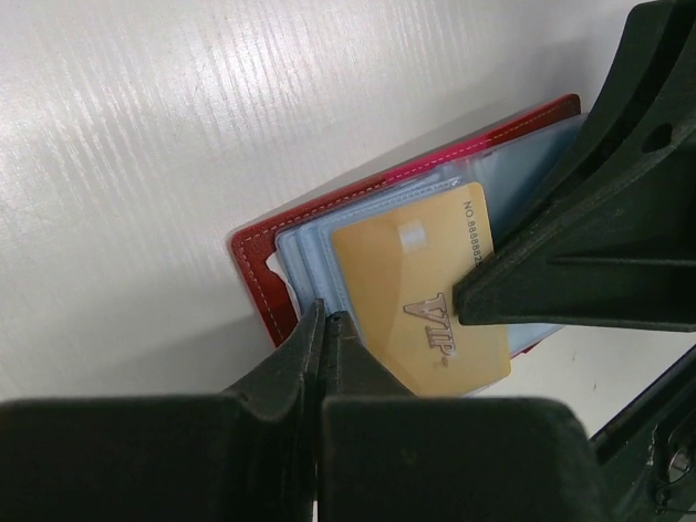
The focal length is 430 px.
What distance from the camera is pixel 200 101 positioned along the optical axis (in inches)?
5.13

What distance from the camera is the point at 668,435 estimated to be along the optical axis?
1.040 ft

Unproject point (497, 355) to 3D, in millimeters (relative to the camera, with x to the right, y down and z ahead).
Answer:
(58, 37, 166)

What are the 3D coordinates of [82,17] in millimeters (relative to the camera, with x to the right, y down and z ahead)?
(-69, -64, 113)

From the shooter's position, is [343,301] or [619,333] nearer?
[343,301]

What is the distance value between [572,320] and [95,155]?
6.21 inches

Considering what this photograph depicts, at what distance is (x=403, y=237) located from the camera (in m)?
0.149

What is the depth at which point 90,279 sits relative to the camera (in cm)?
12.4

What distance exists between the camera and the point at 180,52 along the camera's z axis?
12.6 centimetres

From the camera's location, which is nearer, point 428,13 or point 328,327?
point 328,327

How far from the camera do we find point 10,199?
0.370 feet

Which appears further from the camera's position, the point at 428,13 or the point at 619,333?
the point at 619,333

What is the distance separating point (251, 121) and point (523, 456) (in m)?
0.130

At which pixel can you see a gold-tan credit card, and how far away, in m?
[411, 285], 0.154 m

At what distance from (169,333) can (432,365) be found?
0.306 feet

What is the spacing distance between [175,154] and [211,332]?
0.058 metres

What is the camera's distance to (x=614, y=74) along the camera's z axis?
0.152m

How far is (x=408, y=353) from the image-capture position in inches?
6.28
